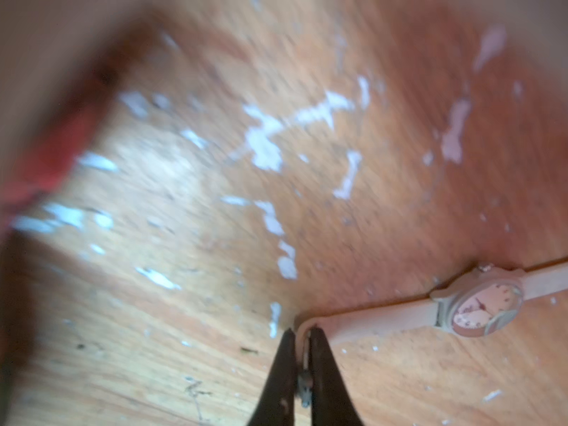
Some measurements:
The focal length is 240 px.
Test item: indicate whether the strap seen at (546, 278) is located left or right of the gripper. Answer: My answer: right.
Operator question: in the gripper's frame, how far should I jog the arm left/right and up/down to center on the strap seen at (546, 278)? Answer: It's 9.8 centimetres to the right and 2.1 centimetres up in the gripper's frame.
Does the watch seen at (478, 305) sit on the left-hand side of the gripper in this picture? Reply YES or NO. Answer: NO
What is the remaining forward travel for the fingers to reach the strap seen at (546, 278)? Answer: About 1.3 centimetres along the axis.
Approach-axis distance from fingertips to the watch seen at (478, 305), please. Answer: That'd be 0.6 centimetres.
